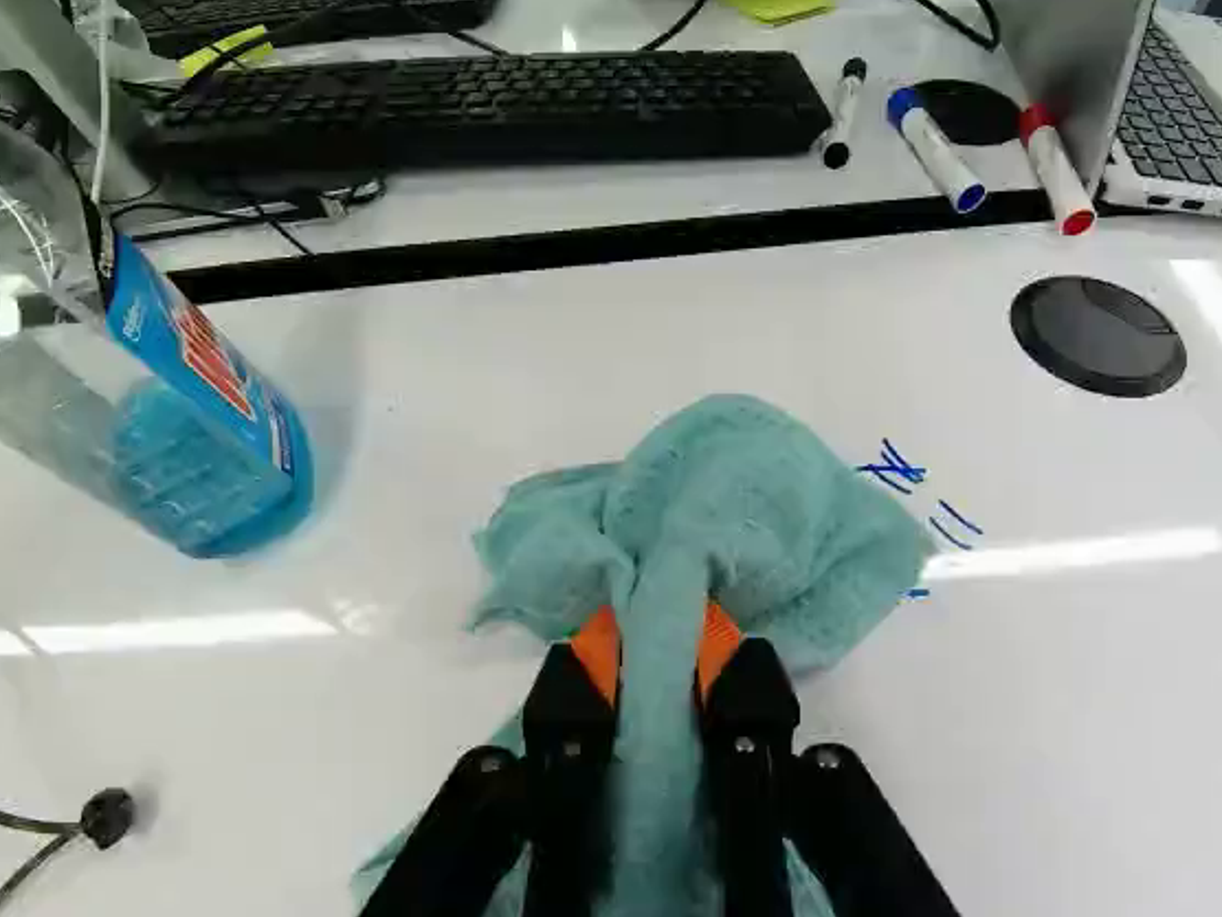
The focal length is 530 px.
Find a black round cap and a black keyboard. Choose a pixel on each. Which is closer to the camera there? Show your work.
Black round cap: at (1100, 337), depth ~ 27.5 cm
Black keyboard: at (480, 106), depth ~ 33.1 cm
Compare the depths: 27.5 < 33.1
Answer: black round cap
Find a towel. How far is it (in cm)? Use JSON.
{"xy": [732, 504], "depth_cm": 16.8}
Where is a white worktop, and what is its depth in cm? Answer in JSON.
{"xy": [1117, 757], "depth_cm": 18.8}
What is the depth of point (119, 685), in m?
0.203
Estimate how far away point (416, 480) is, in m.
0.248
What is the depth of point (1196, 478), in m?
0.241
